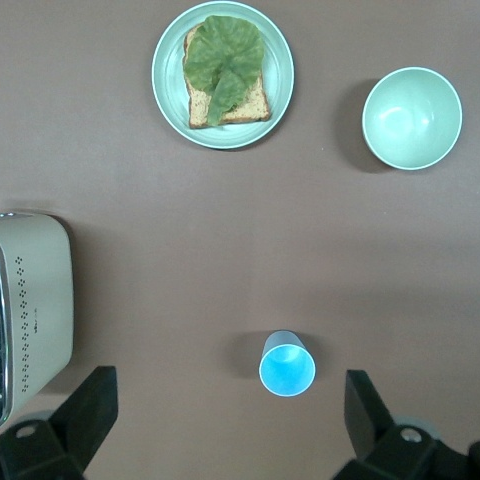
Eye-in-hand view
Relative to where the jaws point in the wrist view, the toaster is 0.9 cm up.
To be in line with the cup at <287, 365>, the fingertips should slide 5.7 cm right.
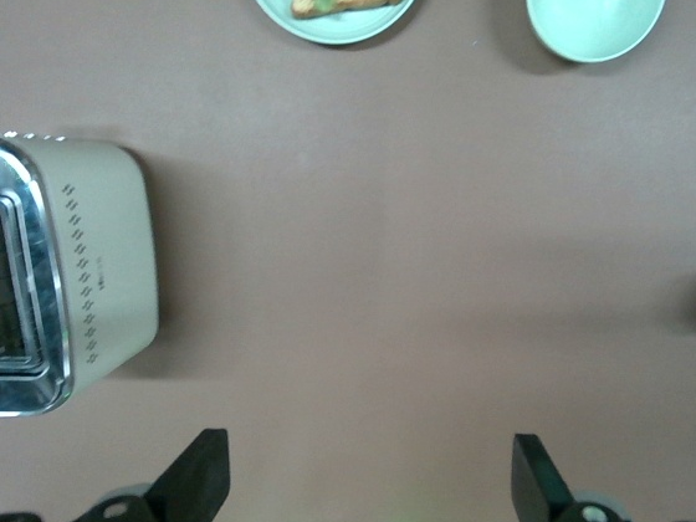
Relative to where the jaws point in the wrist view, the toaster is 3.7 cm up.
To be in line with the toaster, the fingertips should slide 28.2 cm left.
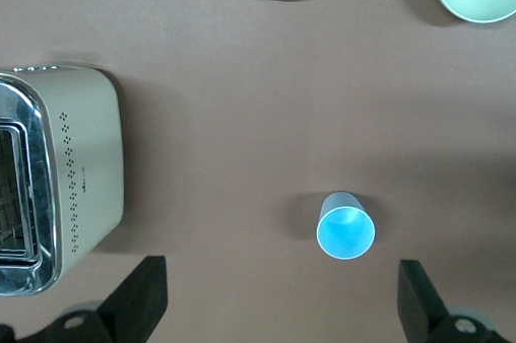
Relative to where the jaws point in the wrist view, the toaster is 4.5 cm up.
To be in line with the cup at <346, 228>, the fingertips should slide 6.6 cm right.
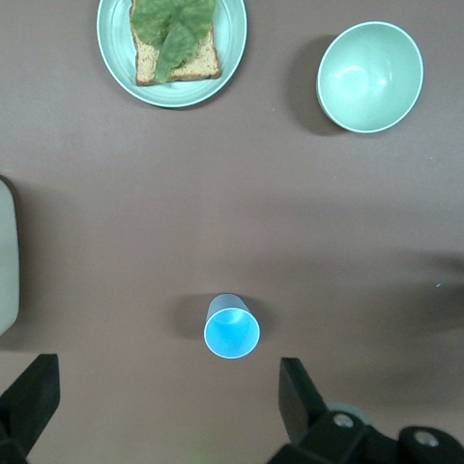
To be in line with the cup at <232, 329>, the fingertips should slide 7.1 cm right.
